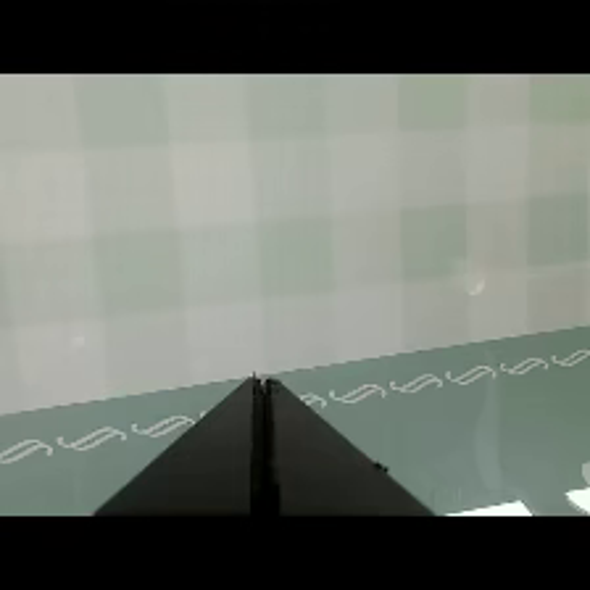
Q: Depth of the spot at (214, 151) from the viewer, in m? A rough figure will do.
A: 0.30 m.
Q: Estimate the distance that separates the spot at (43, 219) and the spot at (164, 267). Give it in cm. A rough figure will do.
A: 6 cm.
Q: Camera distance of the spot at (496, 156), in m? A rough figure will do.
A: 0.34 m.
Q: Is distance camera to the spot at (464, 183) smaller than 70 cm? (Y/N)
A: Y.
